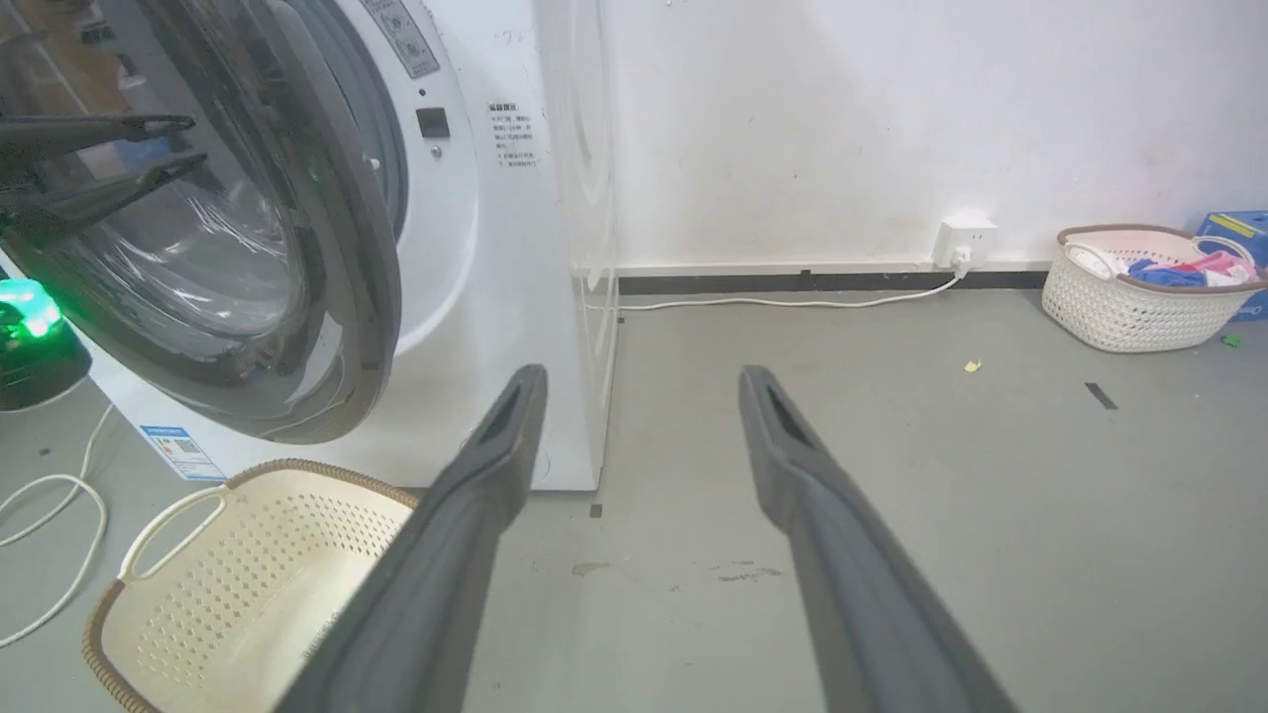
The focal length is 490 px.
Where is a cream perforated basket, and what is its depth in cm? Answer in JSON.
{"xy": [209, 625], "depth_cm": 50.7}
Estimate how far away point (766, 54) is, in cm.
80.2
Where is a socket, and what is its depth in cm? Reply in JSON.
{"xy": [966, 231], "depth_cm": 94.2}
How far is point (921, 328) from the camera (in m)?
0.95
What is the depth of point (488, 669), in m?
0.51
